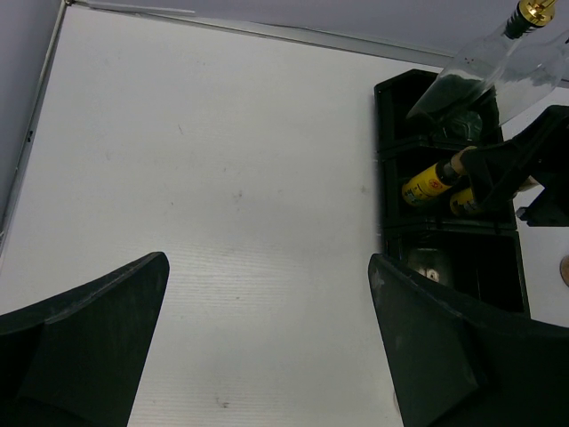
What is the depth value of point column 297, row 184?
52.1 centimetres.
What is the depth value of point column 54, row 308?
8.6 centimetres.
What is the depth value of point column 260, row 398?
43.3 centimetres.
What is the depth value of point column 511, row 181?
29.5 centimetres.
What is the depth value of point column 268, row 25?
59.9 centimetres.
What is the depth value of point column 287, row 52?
58.5 centimetres.
